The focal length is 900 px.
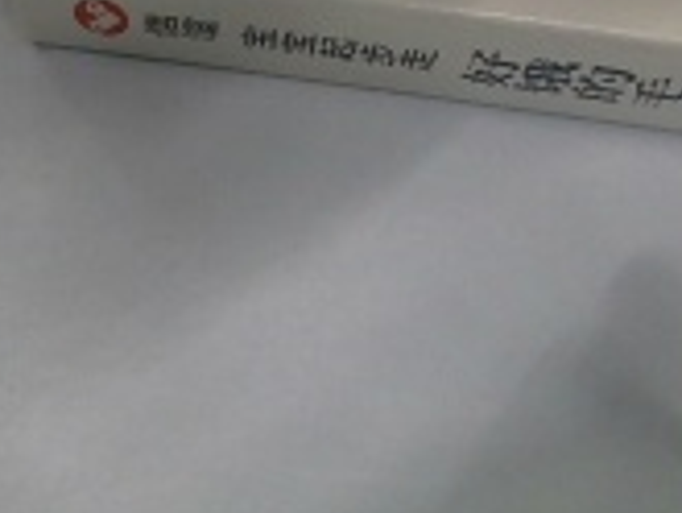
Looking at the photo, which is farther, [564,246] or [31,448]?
[564,246]

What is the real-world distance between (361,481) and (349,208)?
3.2 cm

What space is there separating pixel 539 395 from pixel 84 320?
1.96 inches

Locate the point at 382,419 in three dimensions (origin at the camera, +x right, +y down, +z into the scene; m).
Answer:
(0.004, 0.017, 0.095)

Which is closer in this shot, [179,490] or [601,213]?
[179,490]

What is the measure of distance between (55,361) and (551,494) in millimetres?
54

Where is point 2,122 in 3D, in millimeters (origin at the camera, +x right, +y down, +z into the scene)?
(-41, -16, 105)

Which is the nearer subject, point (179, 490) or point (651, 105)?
point (179, 490)

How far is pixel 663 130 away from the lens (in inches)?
4.64

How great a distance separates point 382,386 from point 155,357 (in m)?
0.025

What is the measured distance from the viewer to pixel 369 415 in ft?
0.313

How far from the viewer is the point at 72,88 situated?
109 millimetres

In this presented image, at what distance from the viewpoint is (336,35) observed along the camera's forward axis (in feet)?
0.349

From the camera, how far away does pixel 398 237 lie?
10.6 centimetres

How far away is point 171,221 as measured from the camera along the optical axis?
0.103 m

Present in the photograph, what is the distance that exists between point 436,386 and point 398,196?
24 mm

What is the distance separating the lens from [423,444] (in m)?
0.095

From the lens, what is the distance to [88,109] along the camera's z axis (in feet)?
0.354

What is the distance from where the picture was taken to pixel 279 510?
0.089 metres

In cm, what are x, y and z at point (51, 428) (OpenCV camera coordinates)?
(-3.0, 1.8, 8.9)
